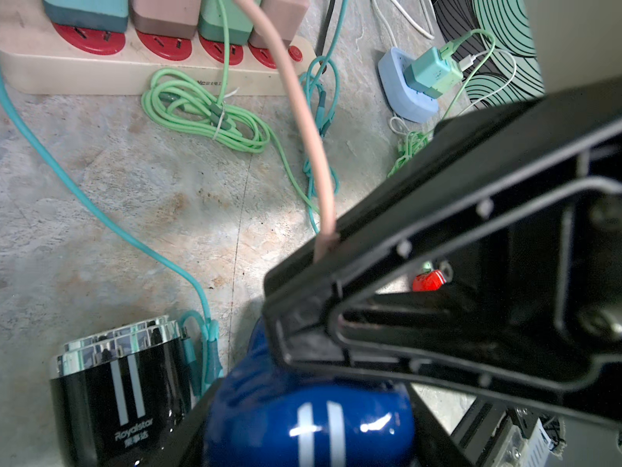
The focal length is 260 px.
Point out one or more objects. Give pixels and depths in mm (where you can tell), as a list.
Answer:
- pink cable (304, 120)
- power strip (101, 69): 167 mm

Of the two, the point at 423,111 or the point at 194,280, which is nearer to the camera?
the point at 194,280

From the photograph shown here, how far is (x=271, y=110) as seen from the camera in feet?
0.835

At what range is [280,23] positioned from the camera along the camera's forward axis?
0.215 m

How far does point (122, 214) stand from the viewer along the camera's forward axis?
0.167 meters

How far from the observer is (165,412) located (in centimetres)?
12.7

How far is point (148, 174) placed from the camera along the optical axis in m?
0.182

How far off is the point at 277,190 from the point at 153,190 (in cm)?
9.7

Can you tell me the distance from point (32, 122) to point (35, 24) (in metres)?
0.053

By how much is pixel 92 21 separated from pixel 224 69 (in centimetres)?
7.8

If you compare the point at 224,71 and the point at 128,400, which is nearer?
the point at 128,400

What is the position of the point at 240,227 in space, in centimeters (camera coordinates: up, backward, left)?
(0.5, -20.8, 5.6)

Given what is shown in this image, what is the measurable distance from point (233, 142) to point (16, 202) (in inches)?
5.18

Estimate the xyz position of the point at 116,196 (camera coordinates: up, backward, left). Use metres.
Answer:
(0.022, -0.168, 0.126)

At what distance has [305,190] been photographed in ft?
0.828

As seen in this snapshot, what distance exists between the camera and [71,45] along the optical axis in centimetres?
15.8

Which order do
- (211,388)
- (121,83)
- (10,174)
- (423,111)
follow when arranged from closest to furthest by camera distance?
(211,388)
(10,174)
(121,83)
(423,111)

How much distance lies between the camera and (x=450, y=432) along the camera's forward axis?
69 millimetres
